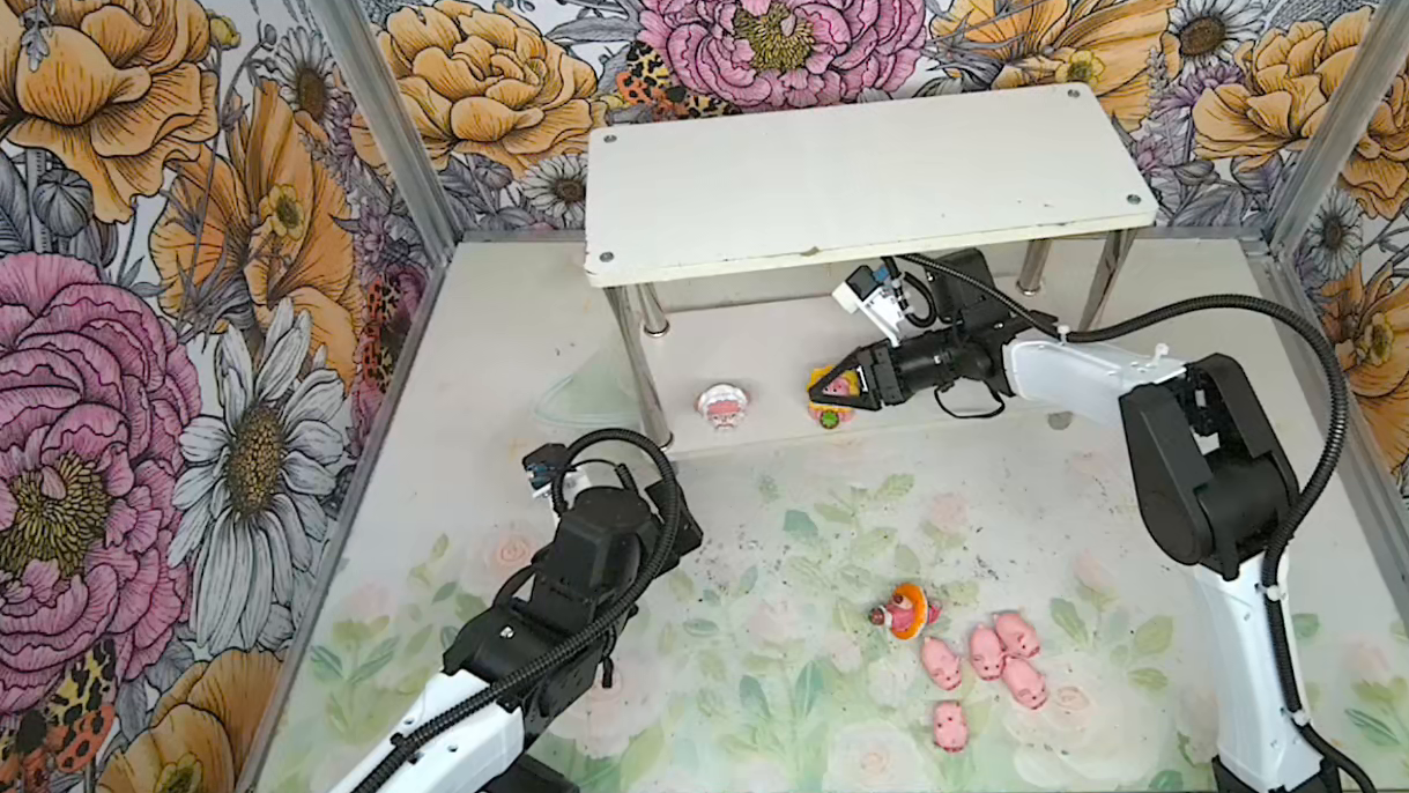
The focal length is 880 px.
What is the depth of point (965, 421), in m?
0.906
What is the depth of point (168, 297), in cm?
74.2
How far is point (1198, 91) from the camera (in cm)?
110.2
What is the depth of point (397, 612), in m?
0.884
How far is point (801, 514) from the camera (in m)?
0.960
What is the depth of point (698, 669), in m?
0.855
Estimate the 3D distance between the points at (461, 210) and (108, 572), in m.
0.646
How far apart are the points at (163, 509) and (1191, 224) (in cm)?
125.6
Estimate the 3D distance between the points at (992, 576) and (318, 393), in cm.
75.4
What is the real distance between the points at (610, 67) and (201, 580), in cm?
67.3
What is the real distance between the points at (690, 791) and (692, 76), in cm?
77.0
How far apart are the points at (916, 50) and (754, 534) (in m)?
0.593
